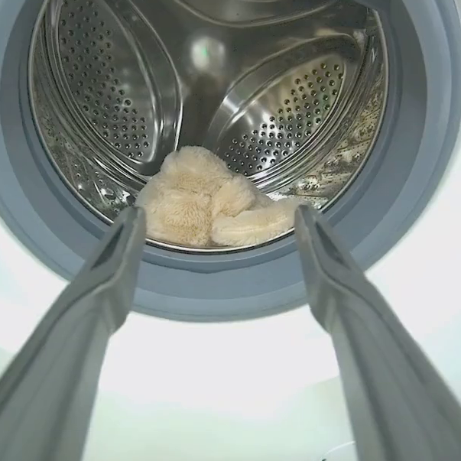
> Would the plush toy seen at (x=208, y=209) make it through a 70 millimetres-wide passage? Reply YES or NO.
NO.
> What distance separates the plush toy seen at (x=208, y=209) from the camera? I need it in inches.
16.8 inches.
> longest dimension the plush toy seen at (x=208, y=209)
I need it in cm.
14.8 centimetres.
